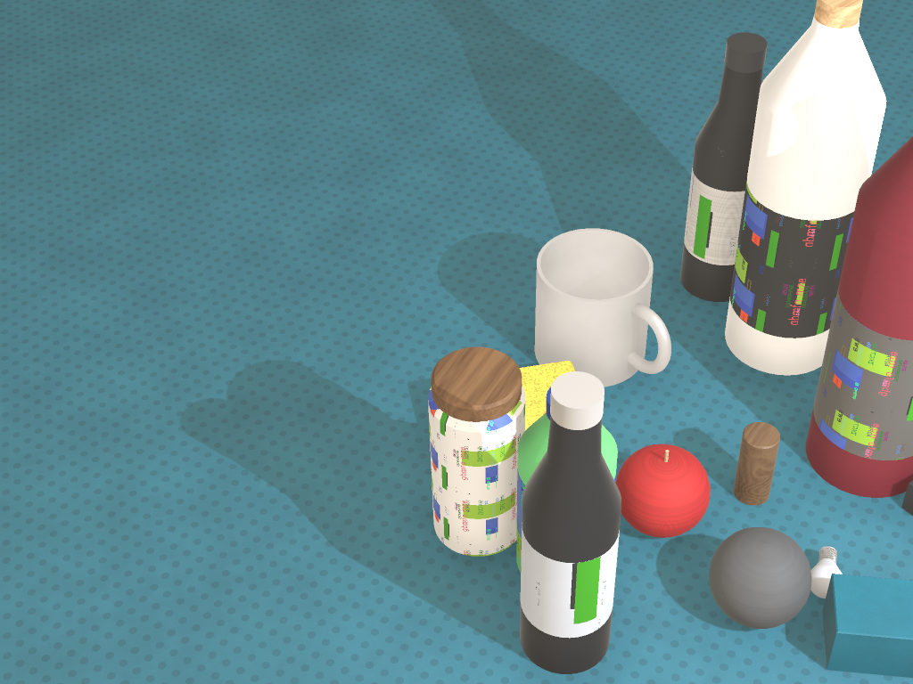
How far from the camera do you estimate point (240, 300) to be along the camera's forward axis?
1.223 m

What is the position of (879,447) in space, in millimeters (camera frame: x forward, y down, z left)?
(1011, 74, -298)

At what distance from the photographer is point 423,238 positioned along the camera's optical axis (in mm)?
1281

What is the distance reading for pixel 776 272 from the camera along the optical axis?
107.8 centimetres

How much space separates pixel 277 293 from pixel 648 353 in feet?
1.047

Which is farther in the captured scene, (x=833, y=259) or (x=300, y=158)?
(x=300, y=158)

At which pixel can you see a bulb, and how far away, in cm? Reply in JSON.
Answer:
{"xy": [824, 571], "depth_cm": 96.8}

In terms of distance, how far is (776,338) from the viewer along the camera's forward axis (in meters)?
1.119

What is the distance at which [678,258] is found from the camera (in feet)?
4.111

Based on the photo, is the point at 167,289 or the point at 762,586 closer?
the point at 762,586

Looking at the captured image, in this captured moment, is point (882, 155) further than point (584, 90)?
No

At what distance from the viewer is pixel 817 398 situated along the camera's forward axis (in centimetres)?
104.3

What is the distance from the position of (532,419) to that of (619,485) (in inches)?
3.59

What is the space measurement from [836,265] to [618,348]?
17.5cm

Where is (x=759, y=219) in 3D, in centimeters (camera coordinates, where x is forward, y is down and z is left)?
(106.3, -9.1, -22.4)

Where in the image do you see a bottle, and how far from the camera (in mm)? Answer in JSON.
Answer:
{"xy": [803, 192], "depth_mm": 1024}

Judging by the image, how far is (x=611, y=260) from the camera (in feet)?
3.791

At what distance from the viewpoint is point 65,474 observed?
3.540ft

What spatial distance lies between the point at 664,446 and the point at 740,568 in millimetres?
116
